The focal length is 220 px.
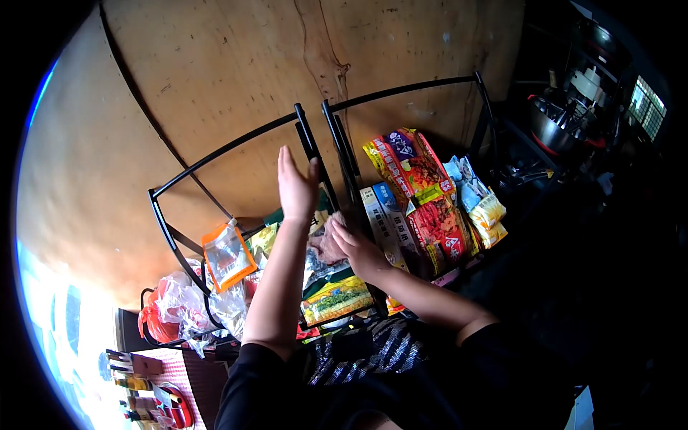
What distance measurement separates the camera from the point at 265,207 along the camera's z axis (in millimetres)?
661

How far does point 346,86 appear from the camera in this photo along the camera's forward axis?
47.2 centimetres

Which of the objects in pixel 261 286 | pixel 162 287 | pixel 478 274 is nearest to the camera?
pixel 261 286

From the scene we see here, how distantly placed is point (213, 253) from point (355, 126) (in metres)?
0.574

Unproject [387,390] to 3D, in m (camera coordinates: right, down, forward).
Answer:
(0.038, 0.201, 0.202)

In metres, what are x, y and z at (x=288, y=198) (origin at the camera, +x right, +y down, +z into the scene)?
(-0.115, -0.040, 0.367)

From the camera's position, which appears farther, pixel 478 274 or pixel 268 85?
pixel 478 274

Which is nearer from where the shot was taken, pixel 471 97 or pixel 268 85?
pixel 268 85

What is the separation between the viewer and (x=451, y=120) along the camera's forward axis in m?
0.702

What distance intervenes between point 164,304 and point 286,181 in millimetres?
616

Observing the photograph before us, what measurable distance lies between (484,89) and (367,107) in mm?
354

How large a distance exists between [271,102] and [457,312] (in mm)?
598

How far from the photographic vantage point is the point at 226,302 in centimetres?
49.6

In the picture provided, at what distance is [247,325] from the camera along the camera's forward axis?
0.309 metres

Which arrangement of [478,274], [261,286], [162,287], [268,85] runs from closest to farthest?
[261,286] < [268,85] < [162,287] < [478,274]

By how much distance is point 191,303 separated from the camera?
1.647 feet

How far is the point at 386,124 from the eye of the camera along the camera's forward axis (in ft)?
2.035

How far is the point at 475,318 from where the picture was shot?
0.344m

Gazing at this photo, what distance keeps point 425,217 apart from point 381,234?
0.125 meters

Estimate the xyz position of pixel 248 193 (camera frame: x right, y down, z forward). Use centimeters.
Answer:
(-31.6, -8.4, 59.5)

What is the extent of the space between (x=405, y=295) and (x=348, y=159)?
0.309 m

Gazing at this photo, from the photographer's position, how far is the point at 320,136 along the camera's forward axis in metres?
0.552

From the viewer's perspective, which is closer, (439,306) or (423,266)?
(439,306)
